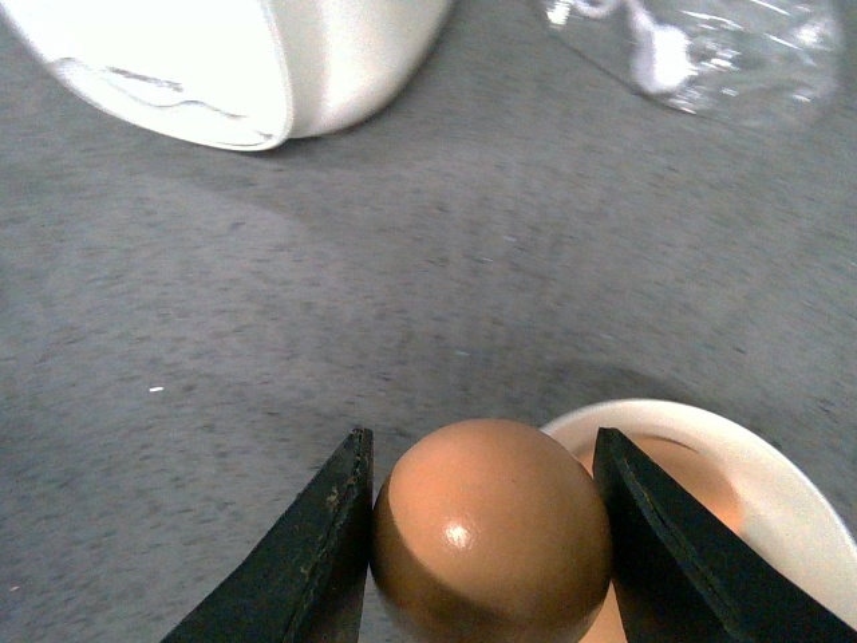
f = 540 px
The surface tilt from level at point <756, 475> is 55°.
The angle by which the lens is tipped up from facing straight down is 27°.
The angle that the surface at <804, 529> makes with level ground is 66°.
